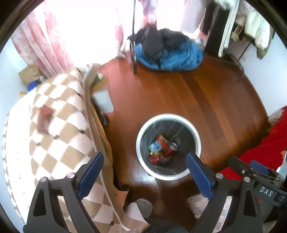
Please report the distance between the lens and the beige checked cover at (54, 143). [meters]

About 0.202 m

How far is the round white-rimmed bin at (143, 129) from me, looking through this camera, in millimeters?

About 395 mm

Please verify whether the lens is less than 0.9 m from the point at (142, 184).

Yes

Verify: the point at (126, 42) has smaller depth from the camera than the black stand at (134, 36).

No

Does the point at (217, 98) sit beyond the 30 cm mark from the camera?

Yes

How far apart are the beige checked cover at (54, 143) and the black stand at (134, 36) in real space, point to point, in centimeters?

About 92.1 cm

